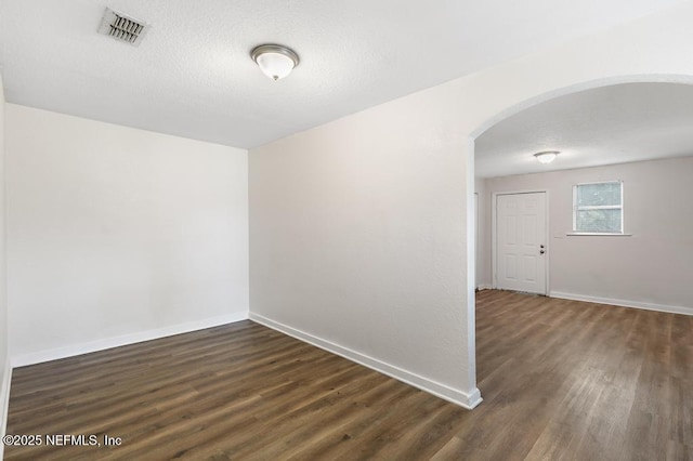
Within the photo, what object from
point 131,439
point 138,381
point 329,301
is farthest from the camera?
point 329,301

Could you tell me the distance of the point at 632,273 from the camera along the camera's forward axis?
550cm

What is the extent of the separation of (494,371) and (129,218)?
13.9 ft

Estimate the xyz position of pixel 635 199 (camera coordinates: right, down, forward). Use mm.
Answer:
(4846, -518, 5469)

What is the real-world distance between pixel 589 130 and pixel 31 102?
5776mm

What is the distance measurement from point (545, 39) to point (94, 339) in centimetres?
487

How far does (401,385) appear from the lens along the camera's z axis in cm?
277

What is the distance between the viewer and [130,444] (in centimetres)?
201

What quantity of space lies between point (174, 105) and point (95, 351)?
2.76m

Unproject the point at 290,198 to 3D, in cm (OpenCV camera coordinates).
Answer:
(-70, -40, 409)

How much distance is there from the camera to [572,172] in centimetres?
611

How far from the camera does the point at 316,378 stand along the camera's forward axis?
292cm

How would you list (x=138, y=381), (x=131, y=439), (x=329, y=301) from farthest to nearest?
(x=329, y=301)
(x=138, y=381)
(x=131, y=439)

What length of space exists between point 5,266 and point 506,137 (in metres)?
5.44

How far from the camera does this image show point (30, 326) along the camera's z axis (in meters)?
3.21

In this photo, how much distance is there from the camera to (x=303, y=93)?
2811 mm

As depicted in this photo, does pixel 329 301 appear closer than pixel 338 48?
No

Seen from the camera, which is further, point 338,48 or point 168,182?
point 168,182

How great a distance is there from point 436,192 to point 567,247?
4.99 metres

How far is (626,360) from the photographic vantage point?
3.27 m

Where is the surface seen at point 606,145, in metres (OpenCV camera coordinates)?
(3.53, -1.15, 4.41)

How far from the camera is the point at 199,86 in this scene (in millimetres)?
2691
